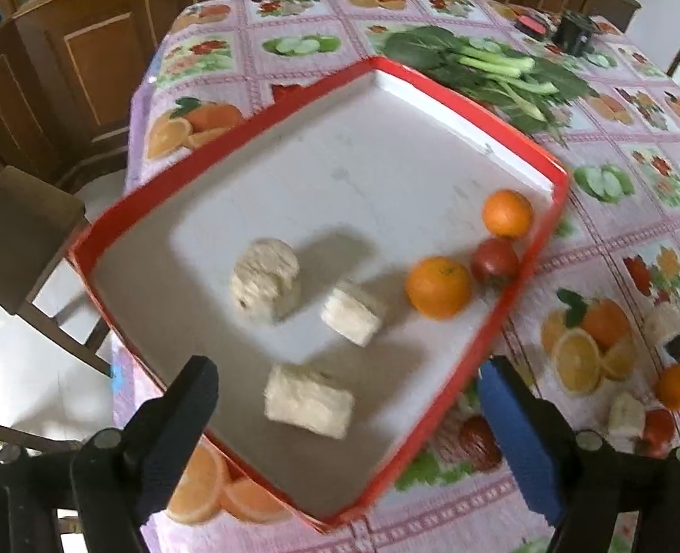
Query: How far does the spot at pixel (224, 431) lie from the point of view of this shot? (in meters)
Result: 0.170m
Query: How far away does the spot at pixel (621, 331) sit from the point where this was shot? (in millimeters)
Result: 223mm
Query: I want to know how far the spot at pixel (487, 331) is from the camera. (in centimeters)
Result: 18.8cm
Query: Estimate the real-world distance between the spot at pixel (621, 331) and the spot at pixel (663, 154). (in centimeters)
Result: 30.2cm
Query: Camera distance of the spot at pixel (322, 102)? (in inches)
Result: 11.2in
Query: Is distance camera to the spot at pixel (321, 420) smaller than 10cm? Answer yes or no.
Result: No
